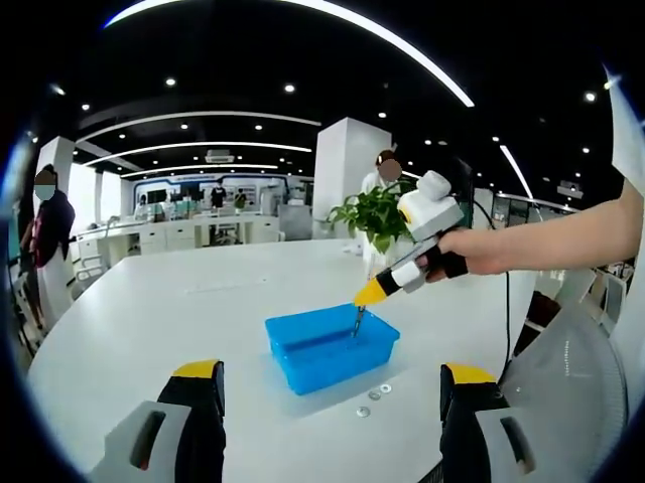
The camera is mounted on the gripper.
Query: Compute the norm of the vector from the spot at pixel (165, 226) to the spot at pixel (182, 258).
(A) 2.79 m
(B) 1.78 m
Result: (B) 1.78 m
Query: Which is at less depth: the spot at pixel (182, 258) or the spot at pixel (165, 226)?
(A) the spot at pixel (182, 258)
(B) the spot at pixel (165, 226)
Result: (A) the spot at pixel (182, 258)
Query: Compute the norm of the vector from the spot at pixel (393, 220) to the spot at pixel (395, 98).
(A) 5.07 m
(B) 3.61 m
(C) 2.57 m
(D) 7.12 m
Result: (C) 2.57 m
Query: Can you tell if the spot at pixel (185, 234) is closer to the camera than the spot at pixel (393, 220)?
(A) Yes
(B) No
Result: (B) No
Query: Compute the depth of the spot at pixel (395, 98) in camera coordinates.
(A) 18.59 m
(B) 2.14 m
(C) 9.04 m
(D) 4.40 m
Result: (B) 2.14 m
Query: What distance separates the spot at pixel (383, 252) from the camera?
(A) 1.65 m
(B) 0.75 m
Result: (B) 0.75 m
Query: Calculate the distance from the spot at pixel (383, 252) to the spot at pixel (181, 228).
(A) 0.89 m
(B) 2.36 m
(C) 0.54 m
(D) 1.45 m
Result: (B) 2.36 m
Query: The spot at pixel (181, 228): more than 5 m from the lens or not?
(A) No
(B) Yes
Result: (A) No
